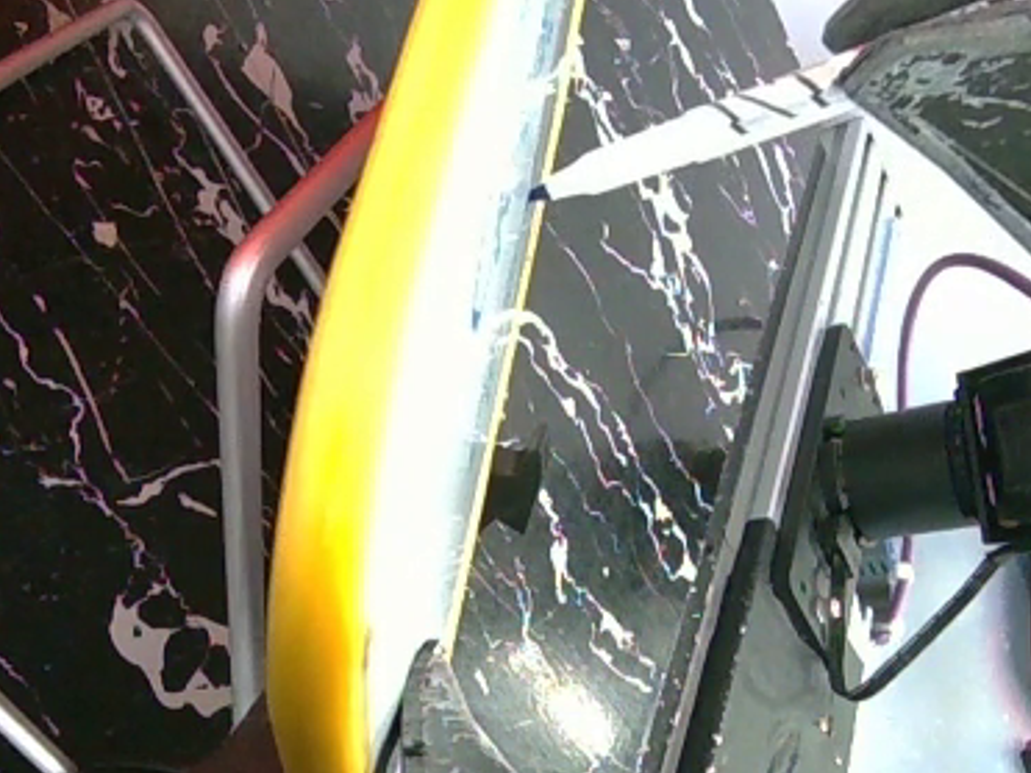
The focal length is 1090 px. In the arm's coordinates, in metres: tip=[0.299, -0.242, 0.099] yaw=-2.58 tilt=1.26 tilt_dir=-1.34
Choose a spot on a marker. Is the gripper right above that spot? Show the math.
Marker: at (798, 101)
Going straight down, the gripper lands at: (16, 721)
Error right in the image ≈ 0.071 m
Error up in the image ≈ 0.111 m
Image right, in the arm's axes = (cos(yaw), sin(yaw)) = (cos(-2.58), sin(-2.58)) = (-0.846, -0.533)
Image up, in the arm's axes = (-sin(yaw), cos(yaw)) = (0.533, -0.846)
Move = error right * image right + error up * image up = 0.071 * (-0.846, -0.533) + 0.111 * (0.533, -0.846) = (-0.001, -0.132) m
Goal = tip + move = (0.299, -0.242) + (-0.001, -0.132) = (0.298, -0.374) m
Distance to move = sqrt((-0.001)^2 + (-0.132)^2) = 0.132 m
Lined up (within 0.02 m)? 0.132 >= 0.02, so no
